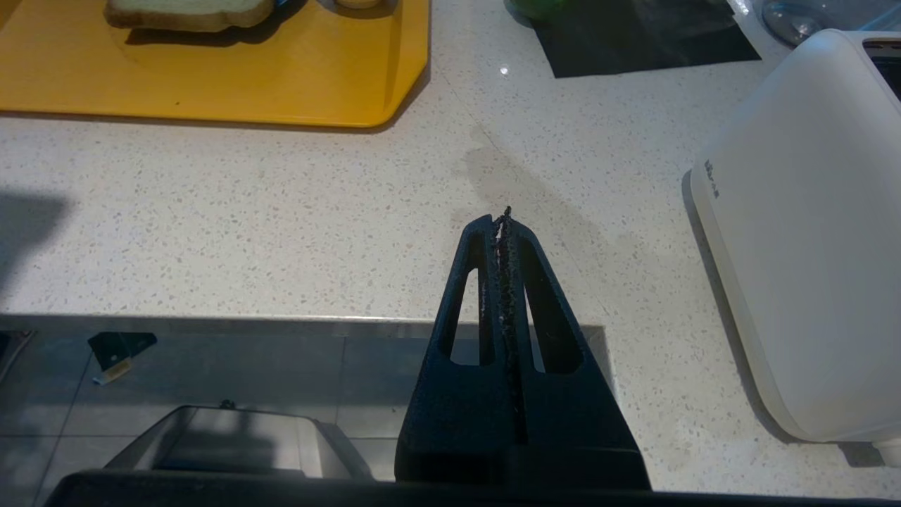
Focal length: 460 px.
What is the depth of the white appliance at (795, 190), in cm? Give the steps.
Actual size ≈ 24.4 cm
Endpoints: (795, 48), (795, 436)
Size in the image = 436 - 48 = 388 px
Distance = focal length * actual size / size in the image = 460 * 24.4 / 388 = 28.9 cm
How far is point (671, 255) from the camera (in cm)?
37.5
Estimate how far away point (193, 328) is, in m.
0.33
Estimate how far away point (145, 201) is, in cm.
35.3
